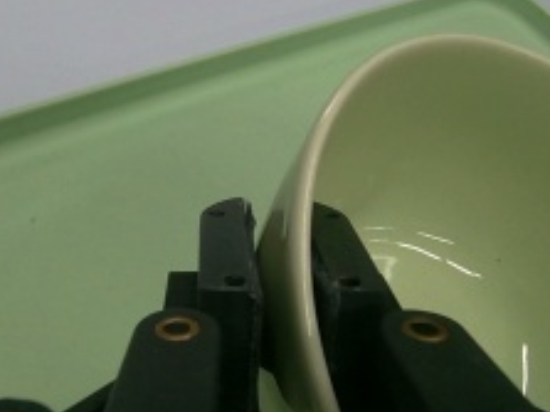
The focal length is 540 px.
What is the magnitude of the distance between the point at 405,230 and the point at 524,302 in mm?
36

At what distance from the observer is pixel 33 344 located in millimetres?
143

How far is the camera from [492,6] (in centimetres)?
34.7

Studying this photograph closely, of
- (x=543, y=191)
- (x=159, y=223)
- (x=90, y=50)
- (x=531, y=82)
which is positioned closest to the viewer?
(x=531, y=82)

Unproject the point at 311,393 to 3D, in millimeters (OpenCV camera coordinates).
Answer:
(5, 24, 70)

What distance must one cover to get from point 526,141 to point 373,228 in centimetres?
4.5

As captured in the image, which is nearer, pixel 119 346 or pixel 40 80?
pixel 119 346

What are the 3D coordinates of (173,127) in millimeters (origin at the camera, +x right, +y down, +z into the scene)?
(-39, -30, 204)

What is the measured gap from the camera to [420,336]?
0.071 meters

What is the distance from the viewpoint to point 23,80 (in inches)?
7.61

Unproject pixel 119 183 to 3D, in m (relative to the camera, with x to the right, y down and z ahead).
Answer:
(-0.054, -0.008, 0.182)

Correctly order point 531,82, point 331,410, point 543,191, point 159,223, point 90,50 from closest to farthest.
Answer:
point 331,410
point 531,82
point 543,191
point 159,223
point 90,50

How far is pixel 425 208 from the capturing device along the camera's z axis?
150mm

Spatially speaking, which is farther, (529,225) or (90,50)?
(90,50)

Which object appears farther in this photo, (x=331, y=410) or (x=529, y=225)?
(x=529, y=225)

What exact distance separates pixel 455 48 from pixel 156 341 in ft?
0.249

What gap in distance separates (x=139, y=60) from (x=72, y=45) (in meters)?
0.027

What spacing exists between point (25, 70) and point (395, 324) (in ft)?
0.589

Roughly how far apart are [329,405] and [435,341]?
1.6 centimetres

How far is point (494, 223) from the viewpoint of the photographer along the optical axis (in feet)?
0.475

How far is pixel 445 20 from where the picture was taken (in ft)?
1.051

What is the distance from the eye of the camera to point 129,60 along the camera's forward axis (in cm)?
21.8

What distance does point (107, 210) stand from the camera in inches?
6.86
